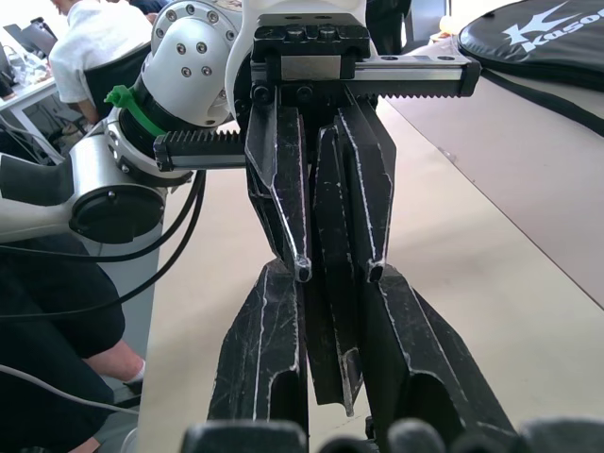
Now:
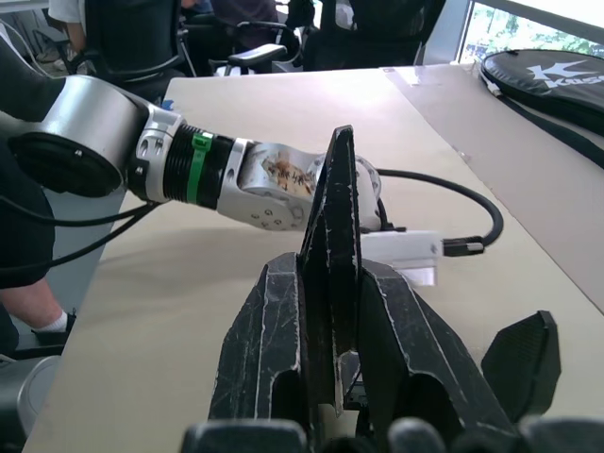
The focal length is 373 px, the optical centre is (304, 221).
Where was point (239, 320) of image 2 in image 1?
on the gripper
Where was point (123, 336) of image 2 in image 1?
[177, 417]
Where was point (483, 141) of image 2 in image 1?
[468, 131]
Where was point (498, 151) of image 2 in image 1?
[483, 139]
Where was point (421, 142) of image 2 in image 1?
[406, 151]
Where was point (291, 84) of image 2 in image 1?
hidden
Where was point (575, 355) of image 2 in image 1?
[567, 354]
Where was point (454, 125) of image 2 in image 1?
[437, 120]
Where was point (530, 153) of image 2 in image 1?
[516, 132]
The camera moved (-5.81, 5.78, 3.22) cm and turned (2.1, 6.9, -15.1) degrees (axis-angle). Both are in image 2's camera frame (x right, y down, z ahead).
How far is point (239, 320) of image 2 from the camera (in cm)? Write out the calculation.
In image 1: it moves with the camera, so can't triangulate
Depth: about 6.8 cm
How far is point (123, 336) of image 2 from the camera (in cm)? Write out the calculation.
In image 1: (177, 417)
Lens distortion: small
Without the rotation = (177, 417) rotated by (-2.1, -6.9, 15.1) degrees = (68, 397)
Parallax in y = 397 - 336 = 61 px
Pixels from centre = 397 - 221 = 176 px
Depth = (focal length * move down - pixels from centre * move ahead) / parallax = (373 * 5.78 - 176 * 3.22) / 61 = (2155.94 - 566.72) / 61 = 1589.22 / 61 = 26.1 cm
